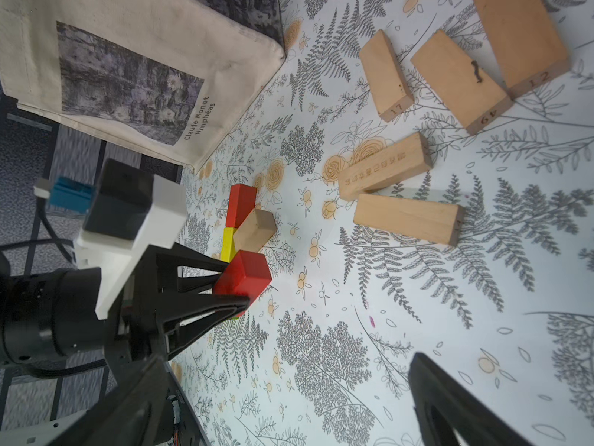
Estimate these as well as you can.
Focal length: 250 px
Report the depth value at the yellow block at (228, 244). Measure in mm. Format: JSON Answer: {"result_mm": 352}
Report the depth value at the plain wood block at (254, 229). Measure in mm. Format: JSON Answer: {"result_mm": 308}
Report the depth value at the red block at (241, 204). Measure in mm. Format: JSON Answer: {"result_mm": 357}
Report the depth value at the spot at pixel (210, 115). Measure in mm. Format: JSON Answer: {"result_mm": 431}
Report the depth value at the spot at pixel (268, 215). Measure in mm. Format: JSON Answer: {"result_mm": 327}
Report the depth value at the spot at pixel (164, 237). Measure in mm. Format: JSON Answer: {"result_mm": 143}
